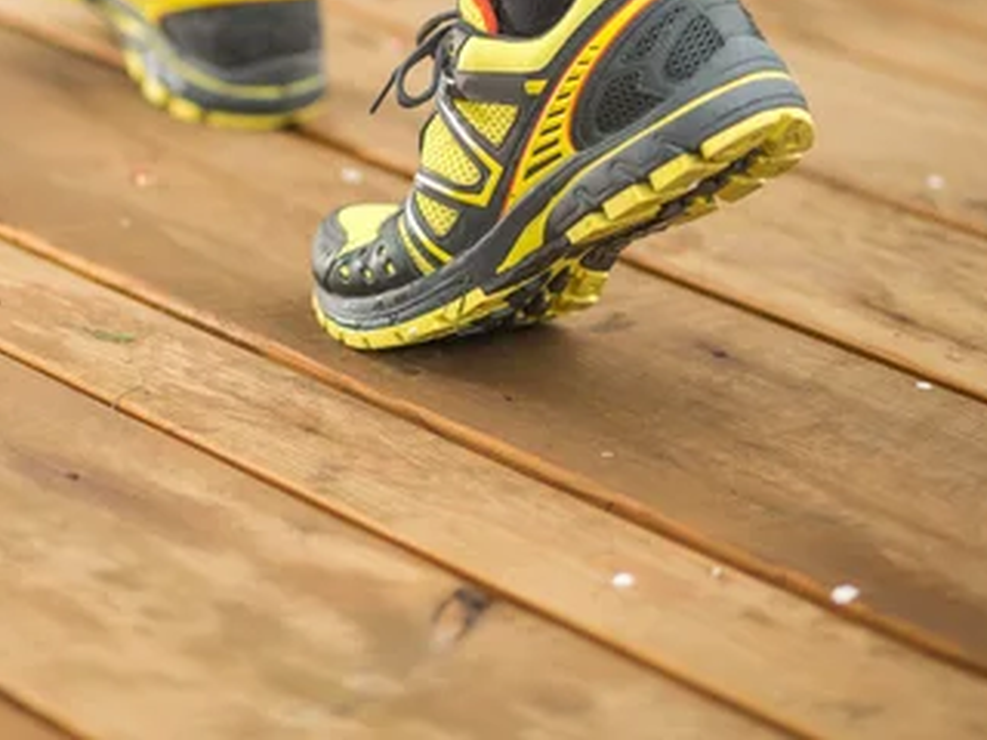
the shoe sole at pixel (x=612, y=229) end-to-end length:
0.9 ft.
